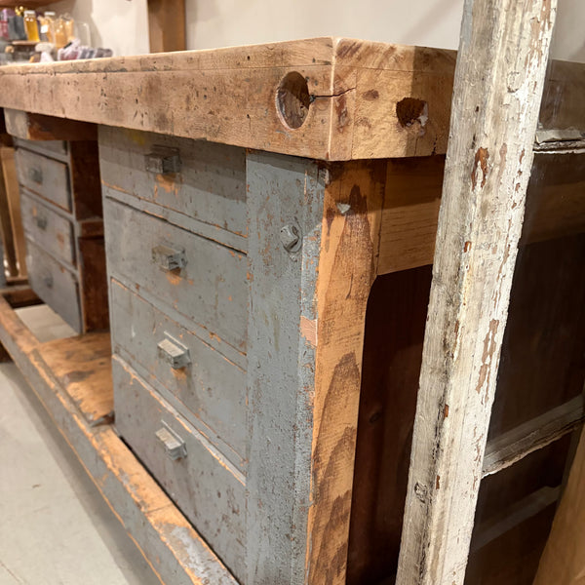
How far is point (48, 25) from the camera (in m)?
2.773
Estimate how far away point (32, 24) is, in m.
3.025
